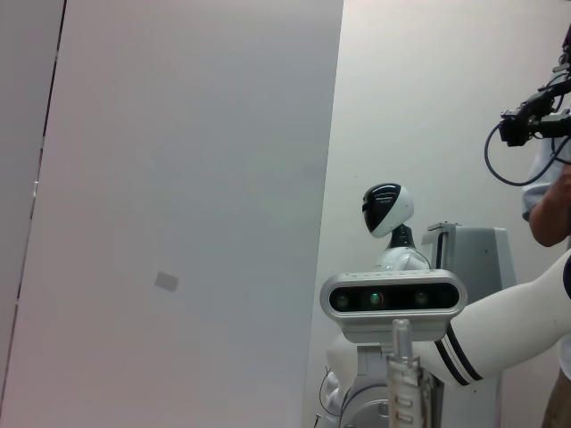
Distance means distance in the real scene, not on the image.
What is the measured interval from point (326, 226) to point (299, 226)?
7.073ft

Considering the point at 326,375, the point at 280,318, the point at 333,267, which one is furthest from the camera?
the point at 333,267

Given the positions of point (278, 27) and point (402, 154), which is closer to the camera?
point (278, 27)

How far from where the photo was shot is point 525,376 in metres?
2.548

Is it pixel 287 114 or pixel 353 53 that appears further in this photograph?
pixel 353 53

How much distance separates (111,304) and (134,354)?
0.247ft

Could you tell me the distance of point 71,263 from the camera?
2.489ft

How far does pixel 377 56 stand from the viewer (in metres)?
3.130

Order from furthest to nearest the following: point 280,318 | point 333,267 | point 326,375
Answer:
point 333,267
point 326,375
point 280,318

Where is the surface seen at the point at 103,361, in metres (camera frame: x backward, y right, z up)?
(-0.740, -0.236, -0.196)

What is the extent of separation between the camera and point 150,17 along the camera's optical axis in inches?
31.58

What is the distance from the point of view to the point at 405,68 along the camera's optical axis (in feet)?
10.234

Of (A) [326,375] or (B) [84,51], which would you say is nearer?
(B) [84,51]

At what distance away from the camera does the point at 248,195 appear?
2.510ft

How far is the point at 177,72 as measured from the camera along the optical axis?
79.0 cm

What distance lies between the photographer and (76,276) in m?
0.756

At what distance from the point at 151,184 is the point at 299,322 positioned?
11.17 inches

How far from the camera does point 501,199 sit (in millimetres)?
3002

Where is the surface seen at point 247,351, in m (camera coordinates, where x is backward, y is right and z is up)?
(-0.737, -0.043, -0.183)

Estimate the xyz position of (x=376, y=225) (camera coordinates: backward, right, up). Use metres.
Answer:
(-2.068, 0.369, -0.032)

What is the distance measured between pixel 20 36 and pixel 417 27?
285.1cm

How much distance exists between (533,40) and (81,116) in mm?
3073

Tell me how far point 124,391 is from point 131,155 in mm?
325
